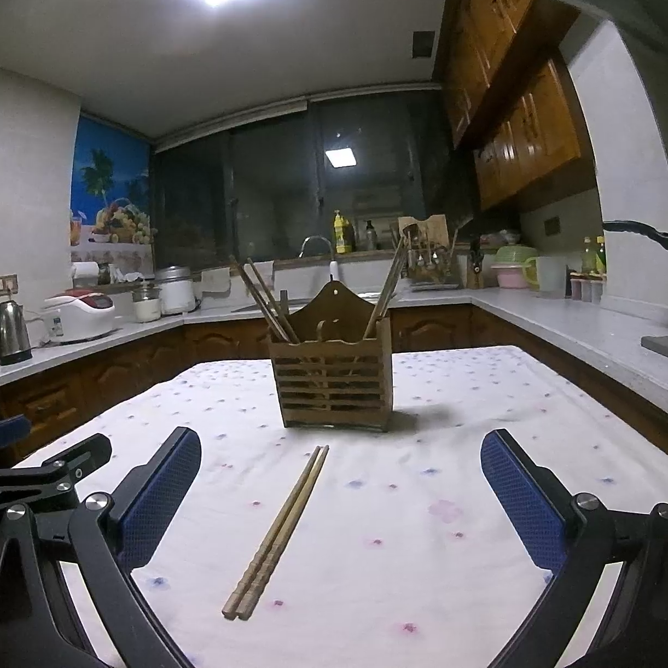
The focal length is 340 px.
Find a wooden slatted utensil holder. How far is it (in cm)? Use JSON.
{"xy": [332, 380], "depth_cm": 41.0}
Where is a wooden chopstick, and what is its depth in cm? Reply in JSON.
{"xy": [281, 540], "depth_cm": 22.3}
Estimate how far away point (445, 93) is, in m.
1.740
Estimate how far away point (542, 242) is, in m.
1.605
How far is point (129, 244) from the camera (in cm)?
203.4
